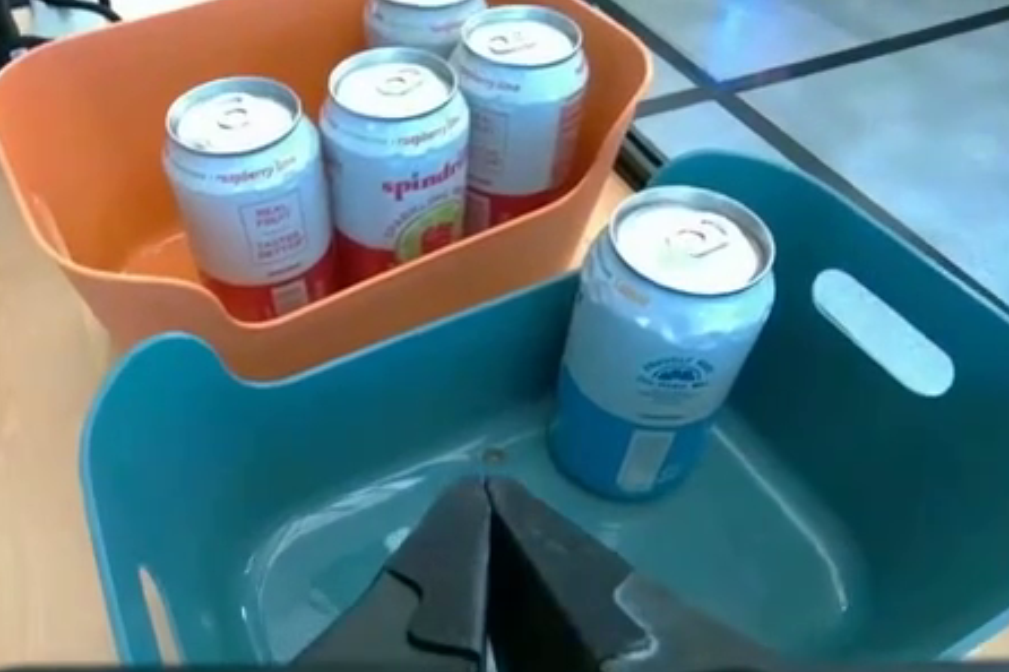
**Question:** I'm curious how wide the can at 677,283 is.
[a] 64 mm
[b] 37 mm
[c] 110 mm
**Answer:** [a]

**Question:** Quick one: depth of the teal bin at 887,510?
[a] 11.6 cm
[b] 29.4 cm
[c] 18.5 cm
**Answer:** [b]

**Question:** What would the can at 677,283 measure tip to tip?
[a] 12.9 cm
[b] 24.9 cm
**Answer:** [a]

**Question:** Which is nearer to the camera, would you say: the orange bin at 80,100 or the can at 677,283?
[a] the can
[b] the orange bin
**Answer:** [a]

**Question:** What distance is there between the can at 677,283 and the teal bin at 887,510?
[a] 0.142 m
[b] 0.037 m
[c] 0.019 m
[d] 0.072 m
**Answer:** [a]

